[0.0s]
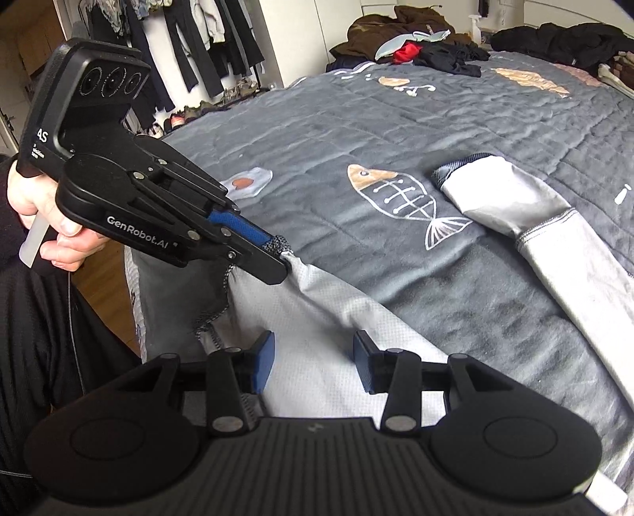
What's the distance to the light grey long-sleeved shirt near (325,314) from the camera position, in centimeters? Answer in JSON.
{"answer_cm": 15.1}
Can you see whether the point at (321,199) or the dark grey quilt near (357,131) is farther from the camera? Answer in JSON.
{"answer": "dark grey quilt near (357,131)"}
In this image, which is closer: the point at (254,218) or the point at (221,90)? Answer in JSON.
{"answer": "point at (254,218)"}
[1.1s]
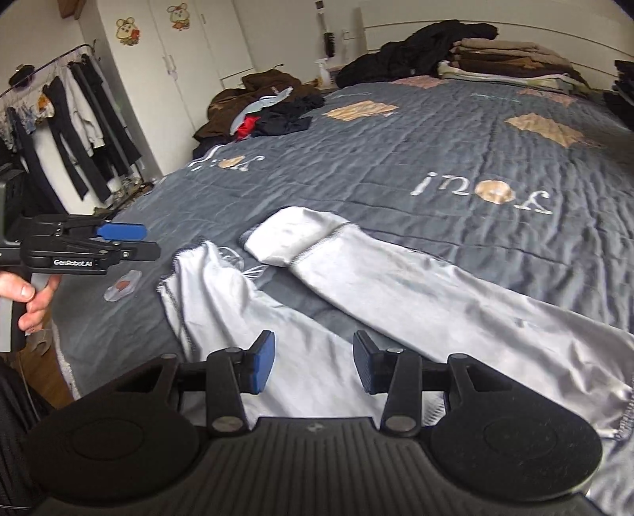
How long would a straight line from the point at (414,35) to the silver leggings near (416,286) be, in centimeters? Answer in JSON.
{"answer_cm": 138.3}
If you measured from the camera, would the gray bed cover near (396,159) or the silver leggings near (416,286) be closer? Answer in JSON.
{"answer": "silver leggings"}
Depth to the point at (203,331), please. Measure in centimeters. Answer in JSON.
{"answer_cm": 28.1}
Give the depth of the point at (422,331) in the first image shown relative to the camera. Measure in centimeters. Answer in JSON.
{"answer_cm": 17.3}
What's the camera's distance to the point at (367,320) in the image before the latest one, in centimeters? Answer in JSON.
{"answer_cm": 14.6}
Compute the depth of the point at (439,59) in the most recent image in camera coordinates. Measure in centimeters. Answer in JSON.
{"answer_cm": 98.1}
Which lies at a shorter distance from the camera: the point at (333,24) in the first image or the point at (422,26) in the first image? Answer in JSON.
{"answer": "point at (422,26) in the first image"}
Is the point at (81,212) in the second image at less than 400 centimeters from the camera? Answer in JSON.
{"answer": true}
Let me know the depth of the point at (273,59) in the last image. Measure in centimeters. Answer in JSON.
{"answer_cm": 198.6}
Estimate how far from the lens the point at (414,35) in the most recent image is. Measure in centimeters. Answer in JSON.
{"answer_cm": 99.5}
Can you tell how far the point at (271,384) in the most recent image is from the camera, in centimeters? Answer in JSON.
{"answer_cm": 21.9}
